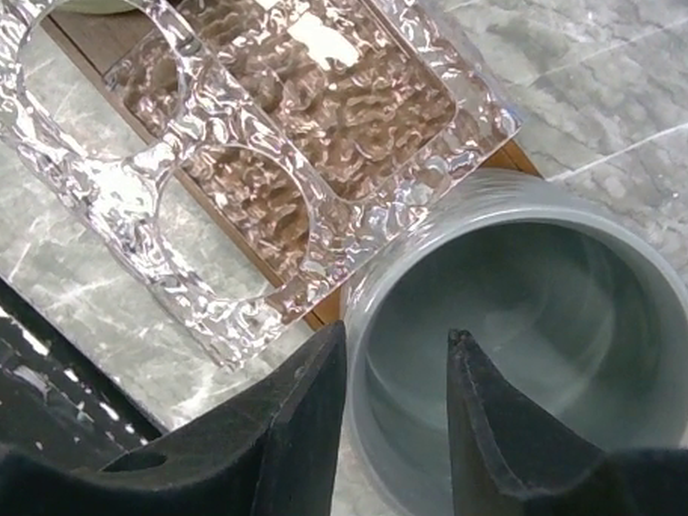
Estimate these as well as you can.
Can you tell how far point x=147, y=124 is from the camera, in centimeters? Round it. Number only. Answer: 24
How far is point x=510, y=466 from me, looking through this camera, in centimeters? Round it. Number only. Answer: 7
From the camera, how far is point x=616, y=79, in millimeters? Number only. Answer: 248
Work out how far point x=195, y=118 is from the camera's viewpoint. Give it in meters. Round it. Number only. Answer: 0.16
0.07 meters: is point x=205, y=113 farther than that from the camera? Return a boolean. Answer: True
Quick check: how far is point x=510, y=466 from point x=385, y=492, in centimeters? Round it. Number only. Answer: 10
